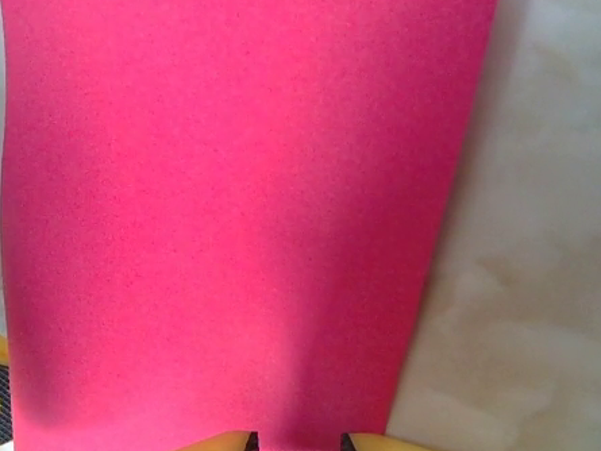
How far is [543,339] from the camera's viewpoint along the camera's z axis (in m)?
0.067

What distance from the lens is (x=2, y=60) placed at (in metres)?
0.137

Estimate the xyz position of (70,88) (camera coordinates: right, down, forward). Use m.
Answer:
(-0.046, -0.028, 0.108)

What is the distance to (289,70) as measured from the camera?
8.0 cm

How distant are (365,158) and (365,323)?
25mm

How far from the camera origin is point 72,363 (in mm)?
124

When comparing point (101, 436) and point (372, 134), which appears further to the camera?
point (101, 436)

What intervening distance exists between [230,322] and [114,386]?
43mm

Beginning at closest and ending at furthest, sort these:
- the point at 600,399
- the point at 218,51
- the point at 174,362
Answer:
the point at 600,399, the point at 218,51, the point at 174,362

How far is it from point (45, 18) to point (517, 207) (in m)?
0.097

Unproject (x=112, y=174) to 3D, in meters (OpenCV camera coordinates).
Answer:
(-0.038, -0.010, 0.107)

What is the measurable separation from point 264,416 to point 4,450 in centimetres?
16.4

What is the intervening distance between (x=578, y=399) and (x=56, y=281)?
0.107 meters

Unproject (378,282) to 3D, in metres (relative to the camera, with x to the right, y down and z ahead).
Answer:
(0.012, 0.009, 0.079)

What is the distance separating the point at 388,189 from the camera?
74 millimetres

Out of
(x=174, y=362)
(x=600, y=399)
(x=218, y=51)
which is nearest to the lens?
(x=600, y=399)

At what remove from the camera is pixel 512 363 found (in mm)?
71

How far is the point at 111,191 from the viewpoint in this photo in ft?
0.354

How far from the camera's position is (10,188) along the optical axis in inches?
5.03

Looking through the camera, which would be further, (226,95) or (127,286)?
(127,286)

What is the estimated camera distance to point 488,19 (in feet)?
0.207

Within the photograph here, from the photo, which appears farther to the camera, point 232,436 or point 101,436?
point 101,436

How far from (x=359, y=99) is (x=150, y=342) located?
0.226ft
